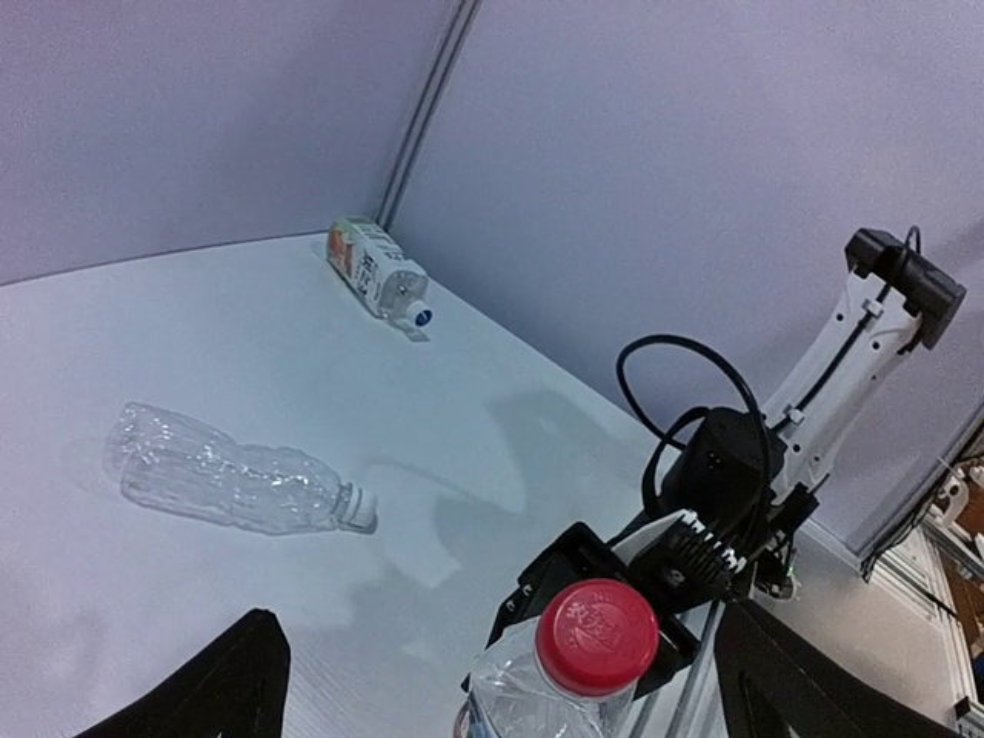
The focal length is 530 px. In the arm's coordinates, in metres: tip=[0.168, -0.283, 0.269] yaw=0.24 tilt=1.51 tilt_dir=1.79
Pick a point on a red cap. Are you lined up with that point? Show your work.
Red cap: at (597, 635)
Going straight down, the gripper lands: below the picture
Offset right in the picture: about 0.037 m
Offset up in the picture: about 0.014 m
Picture right, in the arm's axes = (cos(yaw), sin(yaw)) = (cos(0.24), sin(0.24)) = (0.971, 0.238)
Picture up, in the arm's axes = (-sin(yaw), cos(yaw)) = (-0.238, 0.971)
Move = offset right * picture right + offset up * picture up = 0.037 * (0.971, 0.238) + 0.014 * (-0.238, 0.971) = (0.033, 0.022) m
New position = tip + move = (0.168, -0.283) + (0.033, 0.022) = (0.201, -0.261) m
Length of the move = sqrt(0.033^2 + 0.022^2) = 0.040 m
Lined up (within 0.02 m)? 0.040 >= 0.02, so no
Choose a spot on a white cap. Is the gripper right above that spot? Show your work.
White cap: at (359, 508)
Going straight down, the gripper lands: below the picture
Offset right in the picture: about -0.009 m
Offset up in the picture: about 0.235 m
Picture right, in the arm's axes = (cos(yaw), sin(yaw)) = (cos(0.24), sin(0.24)) = (0.971, 0.238)
Picture up, in the arm's axes = (-sin(yaw), cos(yaw)) = (-0.238, 0.971)
Move = offset right * picture right + offset up * picture up = -0.009 * (0.971, 0.238) + 0.235 * (-0.238, 0.971) = (-0.065, 0.226) m
New position = tip + move = (0.168, -0.283) + (-0.065, 0.226) = (0.103, -0.057) m
Length of the move = sqrt((-0.065)^2 + 0.226^2) = 0.235 m
Lined up (within 0.02 m)? 0.235 >= 0.02, so no
